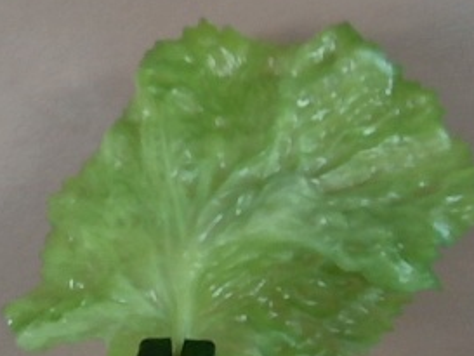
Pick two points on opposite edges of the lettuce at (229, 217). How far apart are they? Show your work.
Physical size ≈ 9.5 cm
Edge pixels: (107, 133), (389, 326)
Apparent size = √((389 − 107)² + (326 − 133)²) = 342 px
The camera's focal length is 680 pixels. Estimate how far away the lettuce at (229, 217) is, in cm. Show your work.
Depth = focal length × physical size ÷ apparent size = 680 × 9.5 ÷ 342 = 18.9 cm
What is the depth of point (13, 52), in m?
0.290
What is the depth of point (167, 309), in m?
0.171
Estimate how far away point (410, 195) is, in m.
0.179
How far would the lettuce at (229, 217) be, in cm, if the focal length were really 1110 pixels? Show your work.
Depth = focal length × physical size ÷ apparent size = 1110 × 9.5 ÷ 342 = 30.8 cm
